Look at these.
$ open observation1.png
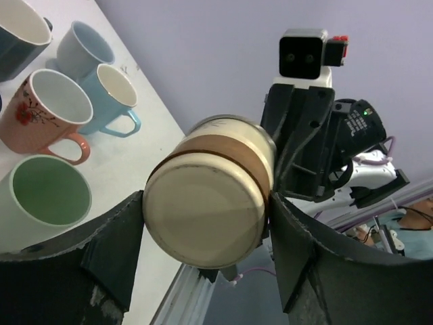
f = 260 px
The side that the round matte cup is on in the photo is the left.
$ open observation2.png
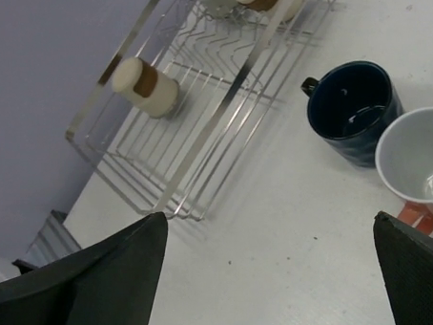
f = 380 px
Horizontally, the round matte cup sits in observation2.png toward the right.
